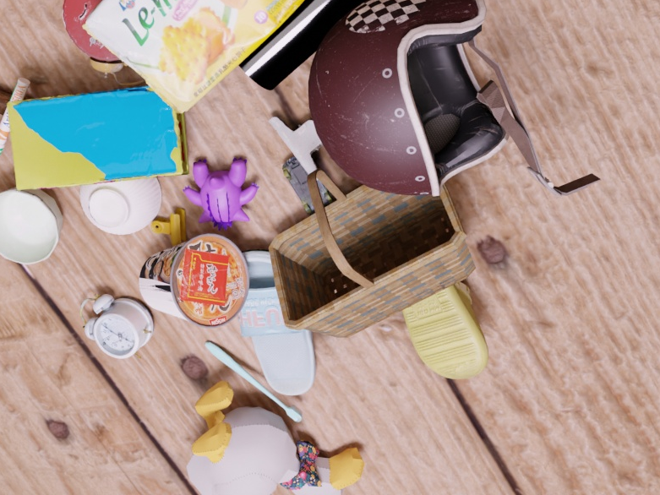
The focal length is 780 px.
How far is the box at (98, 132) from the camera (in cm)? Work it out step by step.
Opposite edges: (11, 143), (184, 126)
Physical span across the view ≈ 22.7 cm
Span in pixels = √((184 - 11)² + (143 - 126)²) = 174 px
Distance = focal length × physical span / span in pixels = 780 × 22.7 / 174 = 101.8 cm
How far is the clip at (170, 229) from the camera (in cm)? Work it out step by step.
Opposite edges: (176, 207), (176, 245)
Physical span across the view ≈ 5.3 cm
Span in pixels = 245 - 207 = 38 px
Distance = focal length × physical span / span in pixels = 780 × 5.3 / 38 = 108.8 cm
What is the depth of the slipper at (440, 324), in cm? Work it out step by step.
Opposite edges: (435, 292), (463, 379)
Physical span across the view ≈ 12.3 cm
Span in pixels = √((463 - 435)² + (379 - 292)²) = 91 px
Distance = focal length × physical span / span in pixels = 780 × 12.3 / 91 = 105.4 cm
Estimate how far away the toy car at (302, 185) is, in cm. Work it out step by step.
Opposite edges: (291, 156), (323, 205)
Physical span across the view ≈ 7.8 cm
Span in pixels = √((323 - 291)² + (205 - 156)²) = 59 px
Distance = focal length × physical span / span in pixels = 780 × 7.8 / 59 = 103.1 cm
